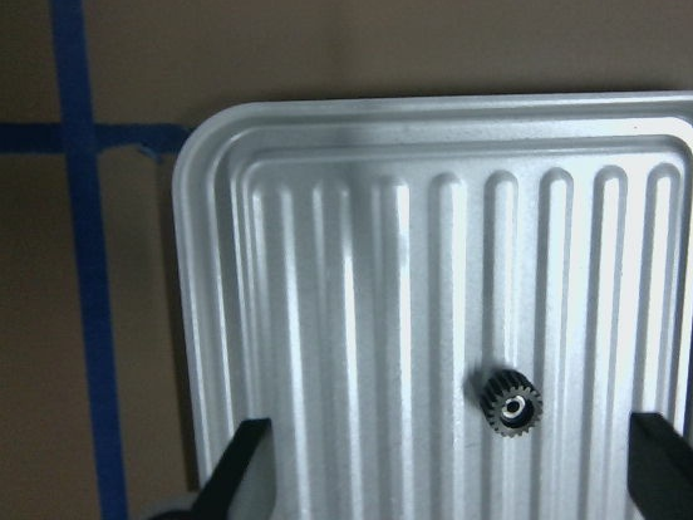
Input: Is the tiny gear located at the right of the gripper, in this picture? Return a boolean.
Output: True
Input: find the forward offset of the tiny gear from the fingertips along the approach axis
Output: Roughly 5.7cm
